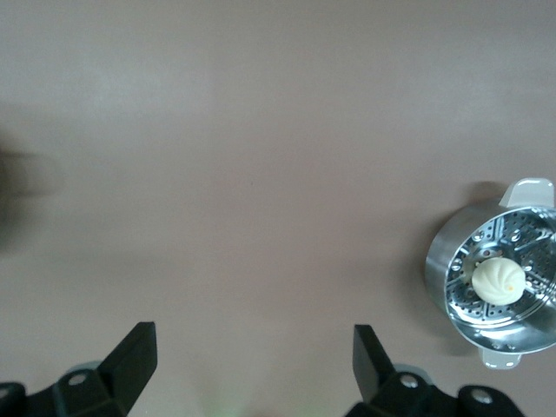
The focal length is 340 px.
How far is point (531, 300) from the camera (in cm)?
58.5
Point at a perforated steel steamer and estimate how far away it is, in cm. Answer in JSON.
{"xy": [512, 228], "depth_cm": 55.9}
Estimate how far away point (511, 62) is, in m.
0.511
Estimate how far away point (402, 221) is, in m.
0.566
